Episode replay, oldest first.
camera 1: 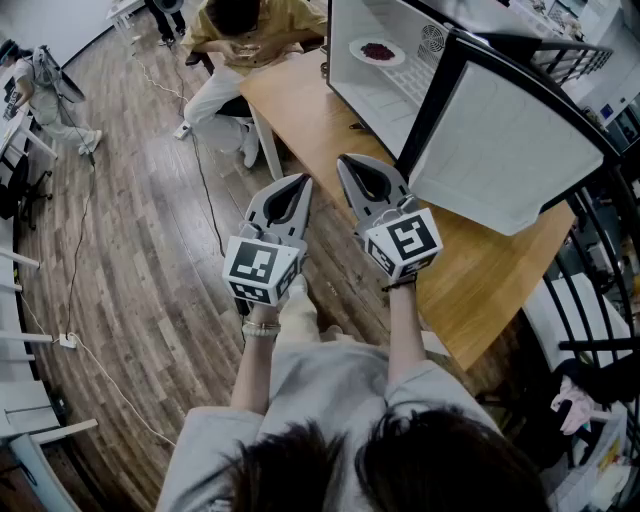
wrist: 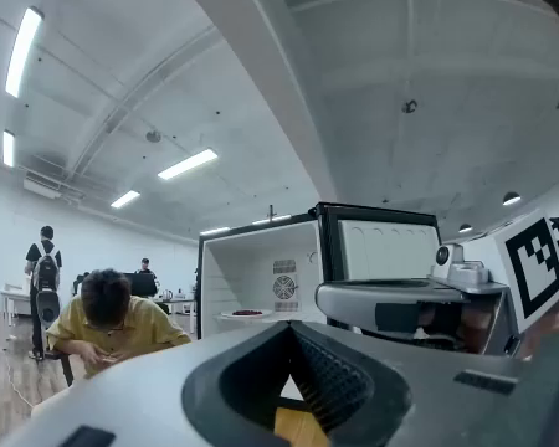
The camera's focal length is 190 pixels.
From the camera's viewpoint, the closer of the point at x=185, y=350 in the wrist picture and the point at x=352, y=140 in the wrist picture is the point at x=185, y=350 in the wrist picture.
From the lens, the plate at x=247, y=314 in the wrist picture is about 1.7 feet away.
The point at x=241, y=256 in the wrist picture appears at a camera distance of 2.3 feet.
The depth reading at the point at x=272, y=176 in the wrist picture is 14.2 feet.
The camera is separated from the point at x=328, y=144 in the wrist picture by 9.8 feet.
